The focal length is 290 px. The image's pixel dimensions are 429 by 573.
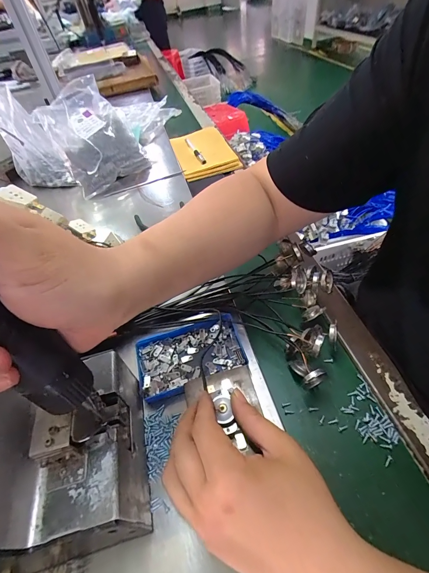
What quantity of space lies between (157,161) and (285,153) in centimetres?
43.7

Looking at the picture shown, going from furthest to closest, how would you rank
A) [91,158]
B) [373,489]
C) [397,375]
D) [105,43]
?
[105,43] → [91,158] → [397,375] → [373,489]

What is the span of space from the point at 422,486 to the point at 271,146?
1.438 metres

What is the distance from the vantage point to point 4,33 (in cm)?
69.9

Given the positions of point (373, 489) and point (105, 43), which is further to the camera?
point (105, 43)

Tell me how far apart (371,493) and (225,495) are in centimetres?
15.6

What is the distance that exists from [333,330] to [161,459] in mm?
213

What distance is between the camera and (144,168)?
0.661m

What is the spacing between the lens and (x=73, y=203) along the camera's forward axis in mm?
609

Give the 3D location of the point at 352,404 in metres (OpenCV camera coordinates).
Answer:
(0.140, 0.119, 0.296)

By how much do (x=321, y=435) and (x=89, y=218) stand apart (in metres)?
0.583

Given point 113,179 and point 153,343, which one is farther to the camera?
point 113,179

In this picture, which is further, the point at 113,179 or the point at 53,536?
the point at 113,179

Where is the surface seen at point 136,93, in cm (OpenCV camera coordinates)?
(-29.3, -71.9, 109.4)

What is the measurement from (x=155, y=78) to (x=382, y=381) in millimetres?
1270

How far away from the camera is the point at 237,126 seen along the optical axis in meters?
1.674

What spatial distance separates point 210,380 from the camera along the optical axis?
0.281 meters

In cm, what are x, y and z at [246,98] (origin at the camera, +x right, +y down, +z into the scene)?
(26.3, -153.1, 239.1)

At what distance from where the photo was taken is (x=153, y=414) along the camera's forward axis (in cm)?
29.1

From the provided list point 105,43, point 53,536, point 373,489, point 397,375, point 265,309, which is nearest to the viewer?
point 53,536

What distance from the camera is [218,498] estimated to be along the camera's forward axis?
177 mm

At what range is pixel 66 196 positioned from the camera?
0.631 metres

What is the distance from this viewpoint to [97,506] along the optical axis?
0.181 m
